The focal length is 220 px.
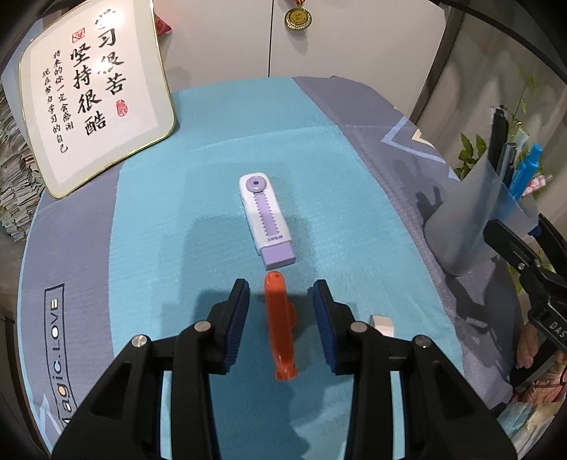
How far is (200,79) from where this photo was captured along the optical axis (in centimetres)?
41.1

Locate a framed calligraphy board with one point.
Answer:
[96,96]

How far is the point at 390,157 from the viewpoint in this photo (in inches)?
8.54

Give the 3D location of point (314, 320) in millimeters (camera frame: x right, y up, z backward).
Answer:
(19, -57, -129)

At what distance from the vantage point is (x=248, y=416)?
0.093 metres

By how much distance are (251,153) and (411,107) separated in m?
0.734

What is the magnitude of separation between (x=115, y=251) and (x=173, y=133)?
149 millimetres

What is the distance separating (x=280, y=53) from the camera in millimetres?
402

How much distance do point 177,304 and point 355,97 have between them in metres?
0.368

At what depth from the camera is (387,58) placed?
1.400ft

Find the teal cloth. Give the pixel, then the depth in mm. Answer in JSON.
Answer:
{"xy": [160, 230], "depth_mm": 151}

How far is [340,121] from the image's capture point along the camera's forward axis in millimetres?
243

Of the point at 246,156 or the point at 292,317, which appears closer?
the point at 292,317

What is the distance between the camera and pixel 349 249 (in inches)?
6.16

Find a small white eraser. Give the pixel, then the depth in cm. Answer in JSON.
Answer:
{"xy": [383, 324], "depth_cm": 12.3}

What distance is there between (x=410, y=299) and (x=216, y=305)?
135 mm

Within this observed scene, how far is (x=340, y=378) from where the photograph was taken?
0.109 meters

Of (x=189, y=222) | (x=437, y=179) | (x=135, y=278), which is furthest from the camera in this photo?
(x=437, y=179)

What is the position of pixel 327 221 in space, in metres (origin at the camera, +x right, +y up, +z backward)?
(0.034, 0.008, -0.167)

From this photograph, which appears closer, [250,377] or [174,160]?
[250,377]
